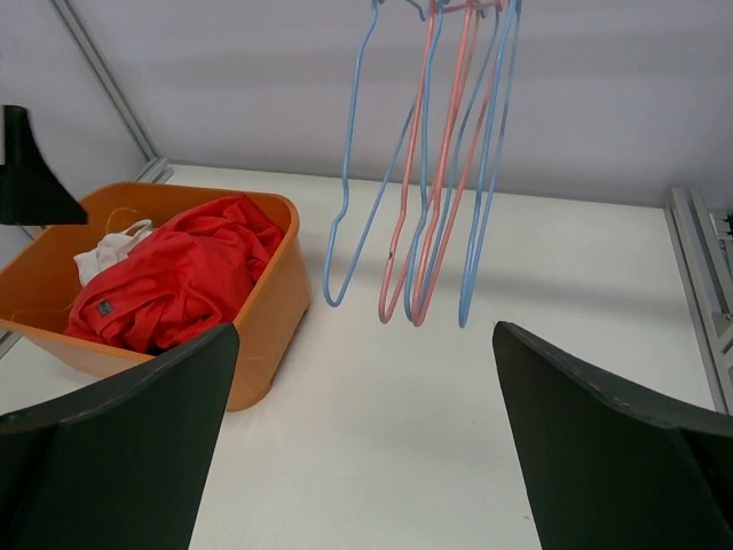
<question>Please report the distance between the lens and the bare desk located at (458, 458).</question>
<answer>Around 0.507 m.</answer>
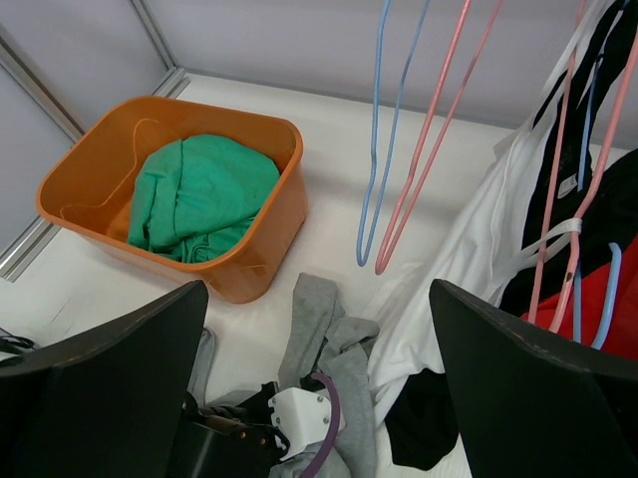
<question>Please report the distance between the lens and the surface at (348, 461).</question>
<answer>Around 0.461 m.</answer>
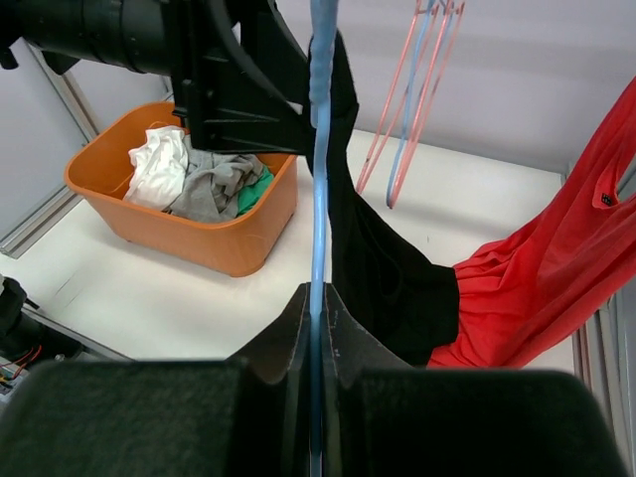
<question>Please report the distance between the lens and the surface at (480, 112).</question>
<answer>Around 0.841 m.</answer>
